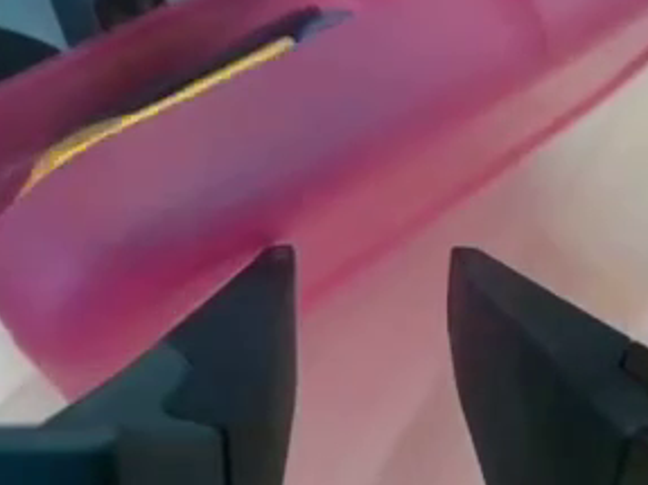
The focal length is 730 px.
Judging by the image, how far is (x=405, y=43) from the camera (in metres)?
0.123

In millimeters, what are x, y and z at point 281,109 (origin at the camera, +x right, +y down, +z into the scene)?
(-7, -21, 115)

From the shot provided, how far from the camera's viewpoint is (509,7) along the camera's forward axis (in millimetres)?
127

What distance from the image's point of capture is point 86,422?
0.203 feet

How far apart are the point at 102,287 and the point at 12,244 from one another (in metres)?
0.015

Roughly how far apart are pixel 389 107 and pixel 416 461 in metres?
0.143

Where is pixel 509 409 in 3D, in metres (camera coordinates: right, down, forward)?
(0.021, 0.019, 0.087)

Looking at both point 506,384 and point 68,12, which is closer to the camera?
point 506,384

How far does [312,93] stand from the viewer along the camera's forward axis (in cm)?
11.8

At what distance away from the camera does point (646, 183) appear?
294 millimetres

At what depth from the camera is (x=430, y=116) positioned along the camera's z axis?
12.4cm

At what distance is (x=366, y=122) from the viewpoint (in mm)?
119

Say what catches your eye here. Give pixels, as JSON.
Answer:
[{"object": "yellow pencil", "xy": [251, 59]}]

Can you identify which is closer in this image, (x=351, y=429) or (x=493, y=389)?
(x=493, y=389)

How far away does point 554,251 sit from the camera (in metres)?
0.276

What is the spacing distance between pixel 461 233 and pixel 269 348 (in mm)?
206

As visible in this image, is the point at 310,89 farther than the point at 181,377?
Yes
